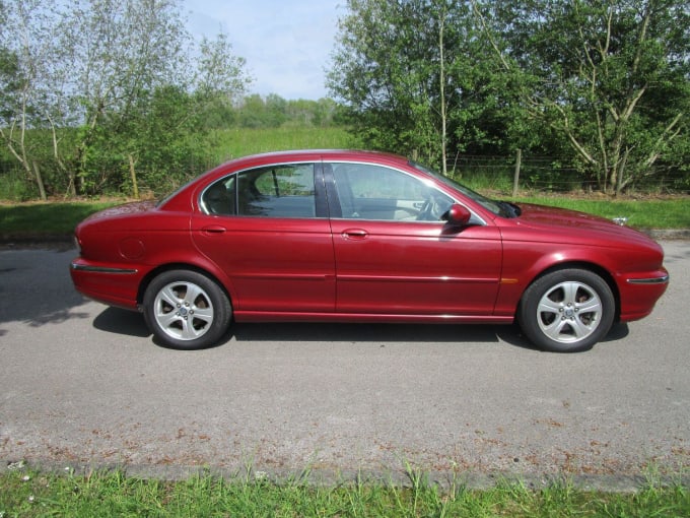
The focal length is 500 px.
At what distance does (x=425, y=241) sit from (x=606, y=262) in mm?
1396

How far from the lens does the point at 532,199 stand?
11617mm

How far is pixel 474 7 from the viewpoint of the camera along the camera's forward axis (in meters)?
12.0

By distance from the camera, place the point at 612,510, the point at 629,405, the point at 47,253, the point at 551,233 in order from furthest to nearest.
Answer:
1. the point at 47,253
2. the point at 551,233
3. the point at 629,405
4. the point at 612,510

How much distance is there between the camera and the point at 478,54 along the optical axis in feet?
39.7

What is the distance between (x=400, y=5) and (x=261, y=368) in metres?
11.2

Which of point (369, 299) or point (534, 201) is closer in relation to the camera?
point (369, 299)

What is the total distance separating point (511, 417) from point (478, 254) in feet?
4.13

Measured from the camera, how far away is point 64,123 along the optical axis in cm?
1235

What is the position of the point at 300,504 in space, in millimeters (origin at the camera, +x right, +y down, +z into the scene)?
(-201, 1117, 2297)

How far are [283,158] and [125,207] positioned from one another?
156cm

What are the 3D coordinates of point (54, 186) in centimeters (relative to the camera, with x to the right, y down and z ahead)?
(-727, -181, 1260)

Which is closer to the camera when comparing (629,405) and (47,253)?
(629,405)

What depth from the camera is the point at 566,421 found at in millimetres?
3043

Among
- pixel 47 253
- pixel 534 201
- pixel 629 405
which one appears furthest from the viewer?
pixel 534 201

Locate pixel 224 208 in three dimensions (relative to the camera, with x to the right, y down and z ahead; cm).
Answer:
(-97, -40, 405)

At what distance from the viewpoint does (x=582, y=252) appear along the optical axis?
12.6 feet

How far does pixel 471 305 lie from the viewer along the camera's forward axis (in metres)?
3.98

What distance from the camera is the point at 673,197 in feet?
39.7

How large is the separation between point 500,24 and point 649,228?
6589 mm

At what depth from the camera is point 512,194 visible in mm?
12461

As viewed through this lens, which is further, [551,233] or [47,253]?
[47,253]

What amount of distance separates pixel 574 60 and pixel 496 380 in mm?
11124
